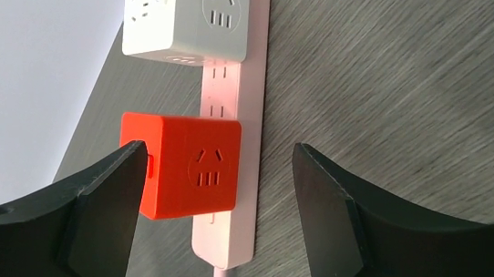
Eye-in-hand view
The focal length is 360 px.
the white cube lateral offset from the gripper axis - 1.8 cm to the left.
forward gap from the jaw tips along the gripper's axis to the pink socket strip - 0.8 cm.
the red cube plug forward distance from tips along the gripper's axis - 2.7 cm.
